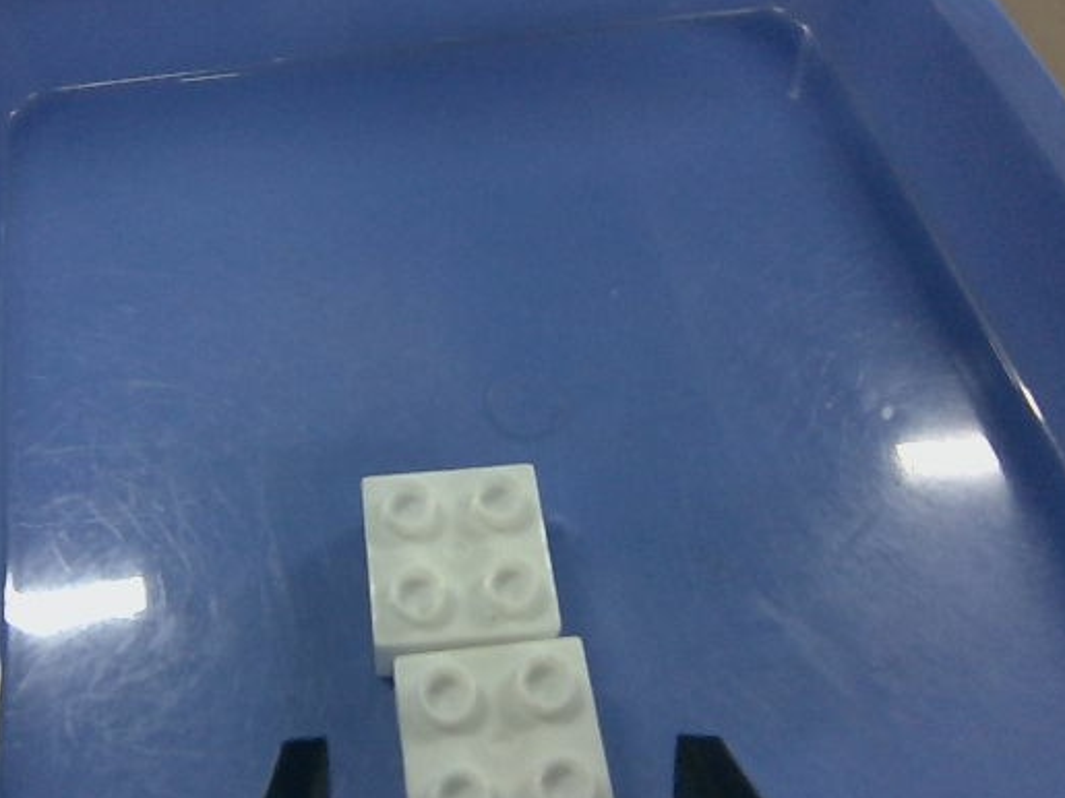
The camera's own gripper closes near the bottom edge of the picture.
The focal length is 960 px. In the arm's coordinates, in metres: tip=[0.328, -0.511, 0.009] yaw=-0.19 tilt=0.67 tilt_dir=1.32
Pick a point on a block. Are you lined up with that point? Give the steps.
Block: at (505, 774)
Where the gripper would land if it went straight down: (501, 788)
Offset right in the picture ≈ 0.000 m
Offset up in the picture ≈ 0.000 m
Picture right, in the arm's axes = (cos(yaw), sin(yaw)) = (cos(-0.19), sin(-0.19)) = (0.982, -0.189)
Picture up, in the arm's axes = (-sin(yaw), cos(yaw)) = (0.189, 0.982)
Move = offset right * picture right + offset up * picture up = 0.000 * (0.982, -0.189) + 0.000 * (0.189, 0.982) = (0.000, 0.000) m
Target = tip + move = (0.328, -0.511) + (0.000, 0.000) = (0.328, -0.511) m
Distance to move = sqrt(0.000^2 + 0.000^2) = 0.000 m
Lined up (within 0.02 m)? 0.000 < 0.02, so yes
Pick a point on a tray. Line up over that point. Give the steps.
Tray: at (211, 236)
Where the gripper would land if it went straight down: (501, 788)
Offset right in the picture ≈ -0.061 m
Offset up in the picture ≈ 0.128 m
Picture right, in the arm's axes = (cos(yaw), sin(yaw)) = (cos(-0.19), sin(-0.19)) = (0.982, -0.189)
Picture up, in the arm's axes = (-sin(yaw), cos(yaw)) = (0.189, 0.982)
Move = offset right * picture right + offset up * picture up = -0.061 * (0.982, -0.189) + 0.128 * (0.189, 0.982) = (-0.036, 0.137) m
Target = tip + move = (0.328, -0.511) + (-0.036, 0.137) = (0.292, -0.374) m
Distance to move = sqrt((-0.036)^2 + 0.137^2) = 0.142 m
Lined up to begin with (within 0.02 m)? 0.142 >= 0.02, so no
